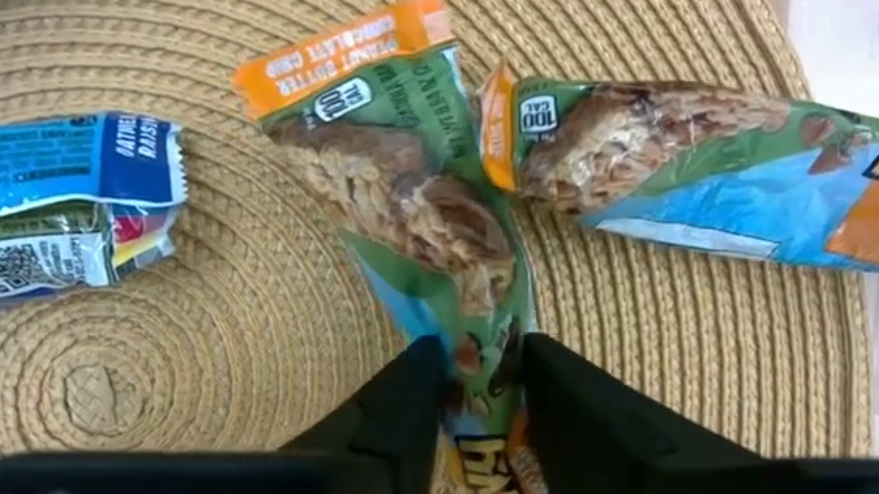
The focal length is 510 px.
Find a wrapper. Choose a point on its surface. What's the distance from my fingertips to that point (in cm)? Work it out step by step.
Where the fingertips would meet: pixel (487, 360), depth ≈ 11.0 cm
Wrapper: pixel (725, 172), depth ≈ 10.4 cm
Ahead = object depth − fingertip depth = 10.4 − 11.0 = -0.6 cm
Right of the fingertips ≈ 4.9 cm
Down from the fingertips ≈ -4.0 cm
Straight-line distance = √(ahead² + right² + down²) = √((-0.6)² + 4.9² + (-4.0)²) = 6.4 cm
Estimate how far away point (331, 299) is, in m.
0.119
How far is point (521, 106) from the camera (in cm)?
10.6
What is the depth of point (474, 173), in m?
0.105
